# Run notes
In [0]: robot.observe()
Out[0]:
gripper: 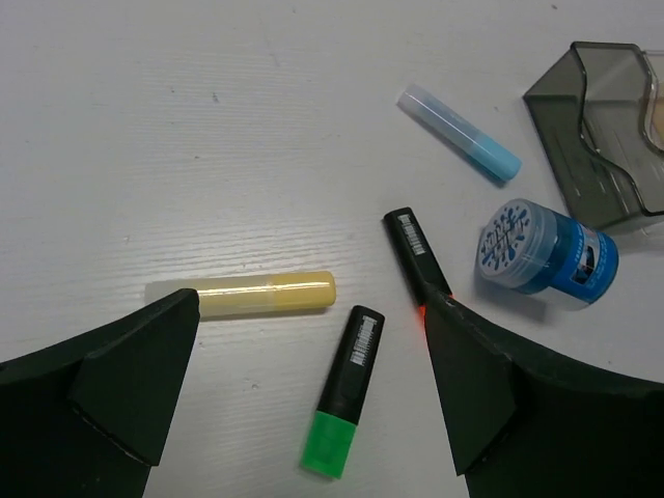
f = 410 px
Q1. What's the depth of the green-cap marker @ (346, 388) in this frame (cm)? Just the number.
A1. 25.1

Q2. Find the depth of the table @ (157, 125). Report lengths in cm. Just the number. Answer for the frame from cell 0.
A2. 28.7

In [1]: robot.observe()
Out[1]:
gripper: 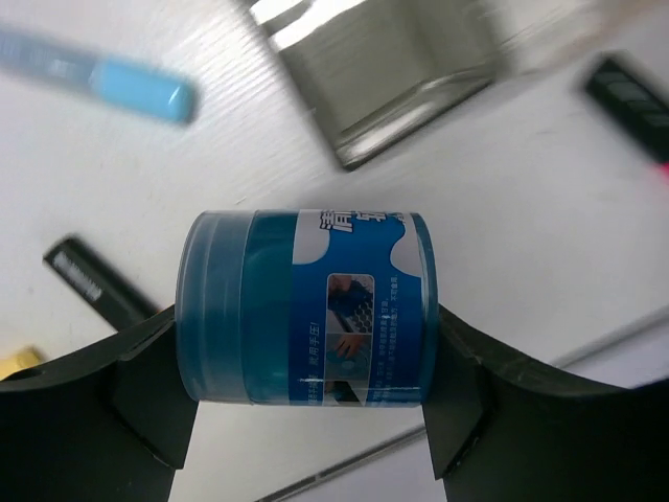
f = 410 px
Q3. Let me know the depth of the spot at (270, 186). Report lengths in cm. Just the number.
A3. 23.9

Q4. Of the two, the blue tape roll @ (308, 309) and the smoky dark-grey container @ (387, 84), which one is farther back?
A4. smoky dark-grey container

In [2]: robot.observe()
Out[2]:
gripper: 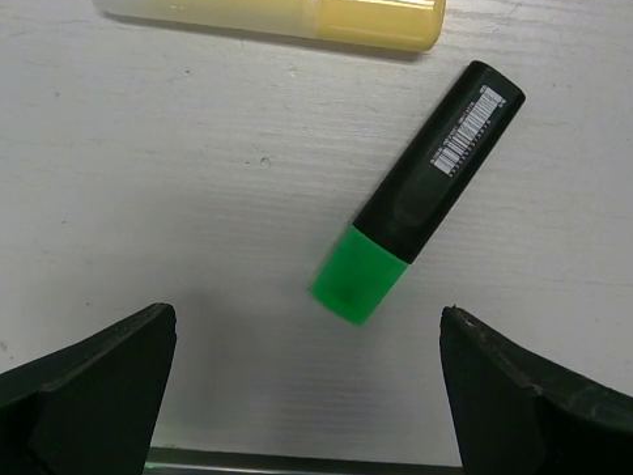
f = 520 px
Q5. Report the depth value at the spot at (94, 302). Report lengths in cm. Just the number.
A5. 21.4

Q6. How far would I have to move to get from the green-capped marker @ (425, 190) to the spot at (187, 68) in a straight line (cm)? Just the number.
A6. 9.7

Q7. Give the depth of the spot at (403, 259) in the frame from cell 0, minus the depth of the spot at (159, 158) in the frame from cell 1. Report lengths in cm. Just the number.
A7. 6.6

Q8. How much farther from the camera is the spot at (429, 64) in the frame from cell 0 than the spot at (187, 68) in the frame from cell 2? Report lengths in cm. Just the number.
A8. 18.3

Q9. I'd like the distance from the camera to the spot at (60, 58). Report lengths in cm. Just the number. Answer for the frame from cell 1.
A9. 20.0

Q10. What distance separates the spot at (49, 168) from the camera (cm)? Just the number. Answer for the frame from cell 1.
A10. 23.1

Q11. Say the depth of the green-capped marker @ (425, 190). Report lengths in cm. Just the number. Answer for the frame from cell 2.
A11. 18.4

